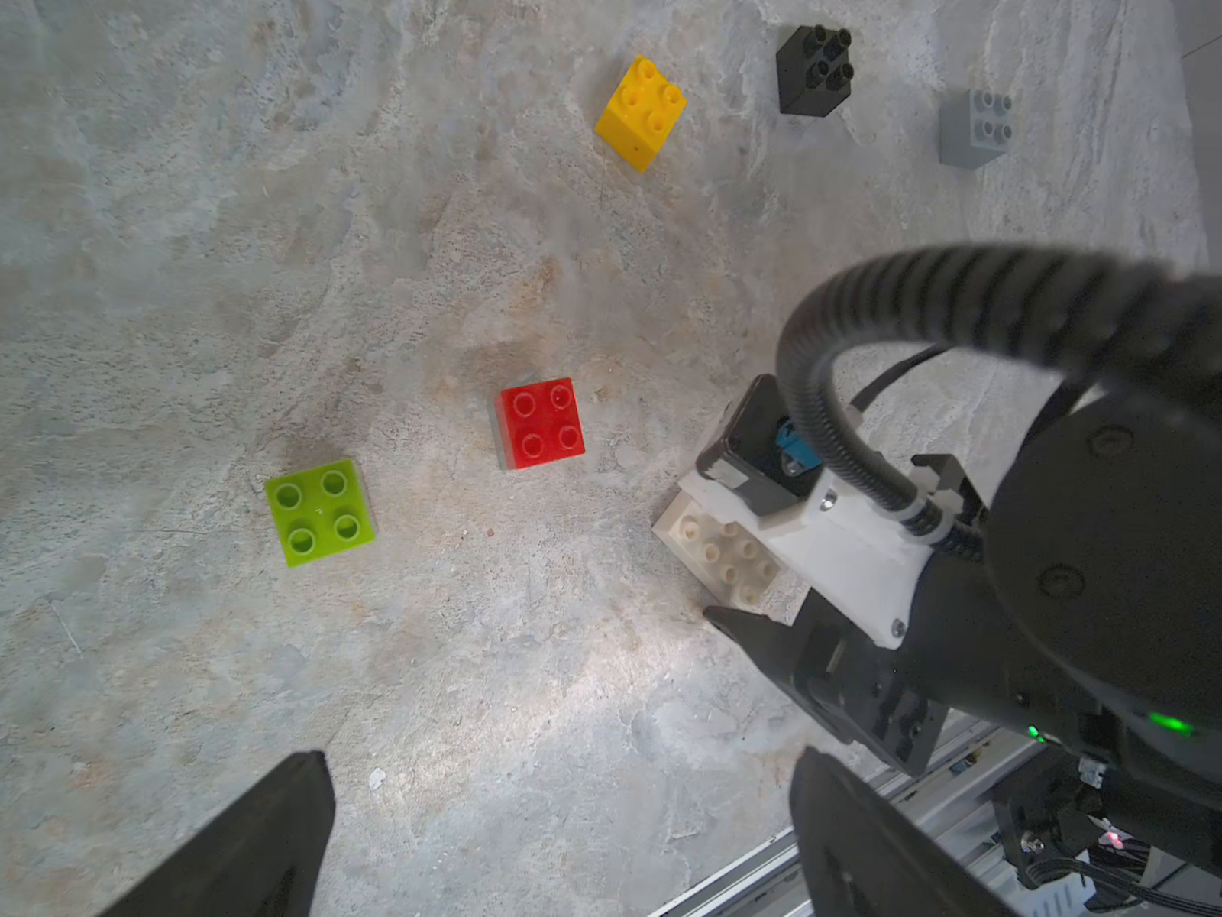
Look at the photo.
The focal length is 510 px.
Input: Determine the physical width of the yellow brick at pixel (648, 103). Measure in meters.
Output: 0.031 m
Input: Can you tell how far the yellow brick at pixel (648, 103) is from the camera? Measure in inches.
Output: 9.6 in
